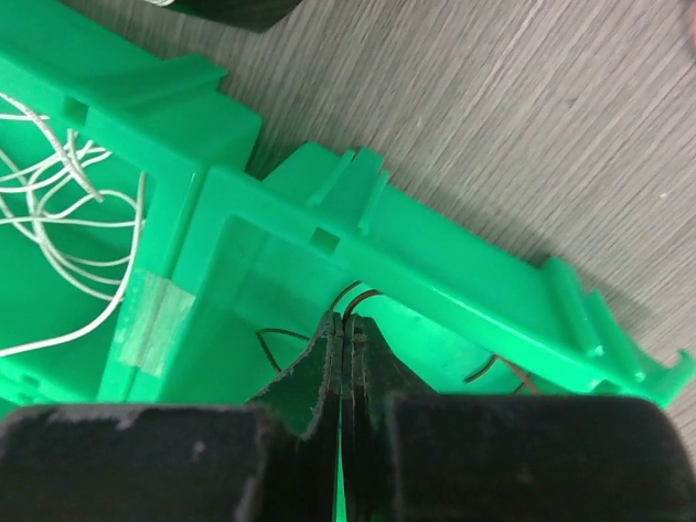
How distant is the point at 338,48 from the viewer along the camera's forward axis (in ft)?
0.573

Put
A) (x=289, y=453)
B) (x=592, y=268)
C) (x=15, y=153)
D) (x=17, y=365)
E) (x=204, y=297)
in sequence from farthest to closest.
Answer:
(x=15, y=153), (x=592, y=268), (x=17, y=365), (x=204, y=297), (x=289, y=453)

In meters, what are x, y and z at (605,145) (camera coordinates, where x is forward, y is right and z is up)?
(0.172, 0.094, 0.043)

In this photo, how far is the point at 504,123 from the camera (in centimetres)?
17.5

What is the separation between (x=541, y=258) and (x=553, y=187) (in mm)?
32

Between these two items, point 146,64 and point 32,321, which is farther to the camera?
point 32,321

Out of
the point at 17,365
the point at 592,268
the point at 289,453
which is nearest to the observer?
the point at 289,453

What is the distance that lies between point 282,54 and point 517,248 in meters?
0.121

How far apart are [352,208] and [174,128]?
0.177 feet

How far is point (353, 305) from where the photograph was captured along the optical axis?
0.724ft

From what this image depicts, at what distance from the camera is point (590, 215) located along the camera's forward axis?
0.185 m

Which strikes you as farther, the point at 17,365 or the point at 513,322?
the point at 17,365

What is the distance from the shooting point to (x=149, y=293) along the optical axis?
143mm

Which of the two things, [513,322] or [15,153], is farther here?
[15,153]

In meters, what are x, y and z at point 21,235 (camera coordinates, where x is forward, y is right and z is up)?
(0.211, -0.143, 0.011)

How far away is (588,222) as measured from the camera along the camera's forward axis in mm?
186

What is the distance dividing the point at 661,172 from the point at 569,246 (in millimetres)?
42

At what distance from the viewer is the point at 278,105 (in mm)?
190

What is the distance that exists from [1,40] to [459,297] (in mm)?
134

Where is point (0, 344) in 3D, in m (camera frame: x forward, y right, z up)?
(0.176, -0.127, -0.031)

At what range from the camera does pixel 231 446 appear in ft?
0.105

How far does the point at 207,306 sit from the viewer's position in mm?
160

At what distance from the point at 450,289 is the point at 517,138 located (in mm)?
82
